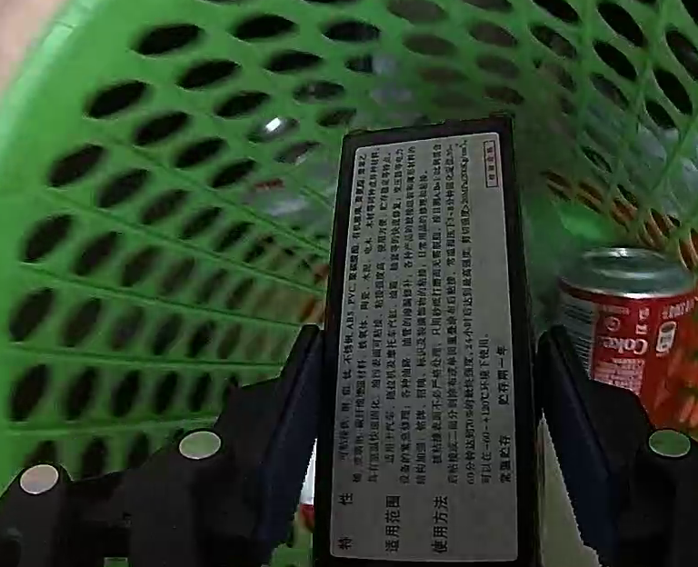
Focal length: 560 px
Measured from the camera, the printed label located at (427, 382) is 0.108 m away.
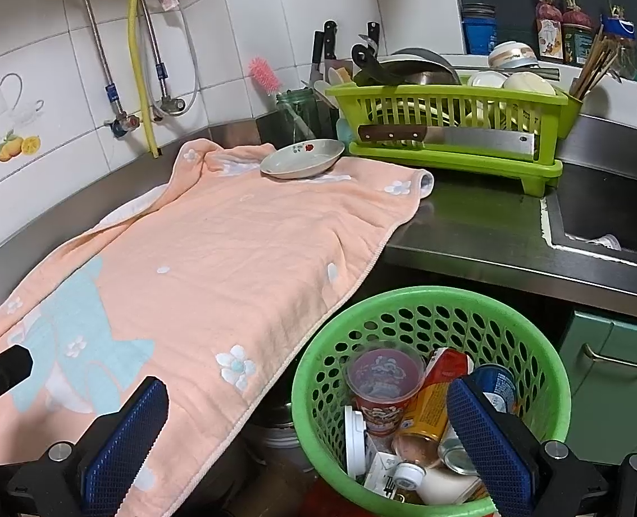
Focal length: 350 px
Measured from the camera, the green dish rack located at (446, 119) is 0.513 m away.
